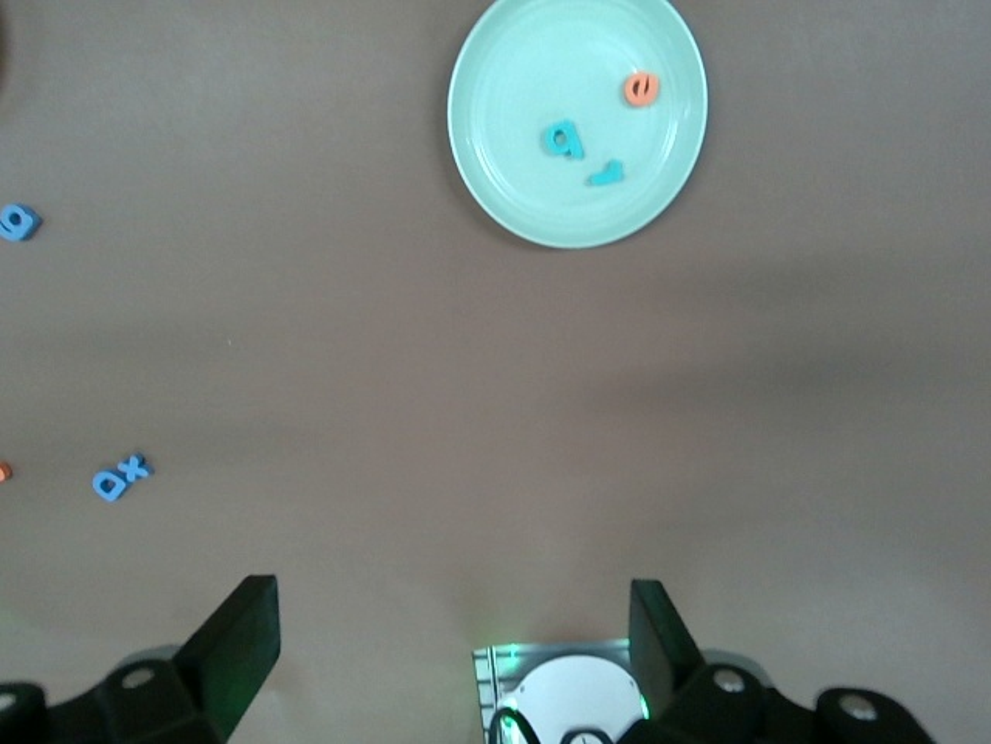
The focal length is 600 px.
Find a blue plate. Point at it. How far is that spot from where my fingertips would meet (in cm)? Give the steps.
Where the fingertips would meet: pixel (460, 592), depth ~ 16.4 cm
Blue plate: pixel (542, 62), depth ~ 46.2 cm
Forward = object depth - fingertip depth = 46.2 - 16.4 = 29.8 cm
Right of the fingertips ~ 4.4 cm
Down from the fingertips ~ -30.1 cm
Total distance = sqrt(forward**2 + right**2 + down**2) = sqrt(29.8**2 + 4.4**2 + (-30.1)**2) = 42.6 cm
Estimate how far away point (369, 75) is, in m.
0.47
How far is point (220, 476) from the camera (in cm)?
60.4
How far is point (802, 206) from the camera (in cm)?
50.1
